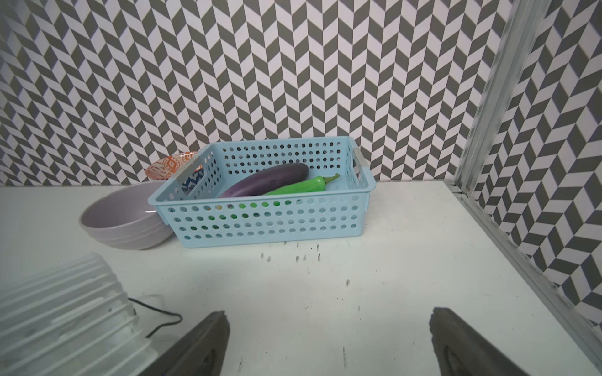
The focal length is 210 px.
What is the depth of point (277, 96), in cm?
41.1
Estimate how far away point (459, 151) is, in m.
0.466
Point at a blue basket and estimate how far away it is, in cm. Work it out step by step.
Position in the image: (260, 221)
Edge pixels: (149, 199), (376, 183)
Apparent size = √((376 - 149)² + (199 - 183)²) = 228 px
Physical size ≈ 30.0 cm
Distance = focal length × physical size / apparent size = 210 × 30.0 / 228 = 27.6 cm
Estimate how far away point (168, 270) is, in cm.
28.2
